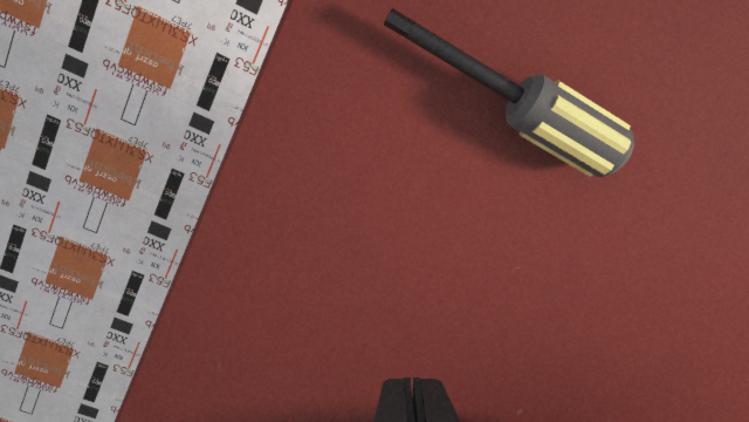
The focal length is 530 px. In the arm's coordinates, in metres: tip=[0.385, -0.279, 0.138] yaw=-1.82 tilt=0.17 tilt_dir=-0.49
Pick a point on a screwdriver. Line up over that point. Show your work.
Screwdriver: pixel (538, 108)
Going straight down, the gripper lands at: (378, 217)
Offset right in the picture ≈ 0.060 m
Offset up in the picture ≈ 0.052 m
Picture right, in the arm's axes = (cos(yaw), sin(yaw)) = (cos(-1.82), sin(-1.82)) = (-0.247, -0.969)
Picture up, in the arm's axes = (-sin(yaw), cos(yaw)) = (0.969, -0.247)
Move = offset right × picture right + offset up × picture up = 0.060 × (-0.247, -0.969) + 0.052 × (0.969, -0.247) = (0.036, -0.071) m
Goal = tip + move = (0.385, -0.279) + (0.036, -0.071) = (0.421, -0.350) m
Distance to move = √(0.036² + (-0.071)²) = 0.080 m
Already lined up (within 0.02 m)? 0.080 ≥ 0.02, so no
